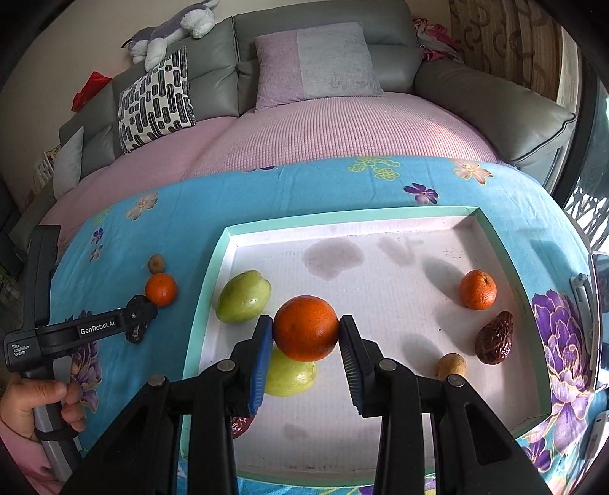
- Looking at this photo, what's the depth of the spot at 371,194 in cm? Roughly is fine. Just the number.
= 29
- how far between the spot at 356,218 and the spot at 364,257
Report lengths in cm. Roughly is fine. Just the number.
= 4
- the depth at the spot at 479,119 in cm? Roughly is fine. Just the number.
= 38
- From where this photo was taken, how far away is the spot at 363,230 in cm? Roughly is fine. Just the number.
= 24
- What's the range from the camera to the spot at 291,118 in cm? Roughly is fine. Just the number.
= 50
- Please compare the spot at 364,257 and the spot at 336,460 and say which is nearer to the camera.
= spot at 336,460
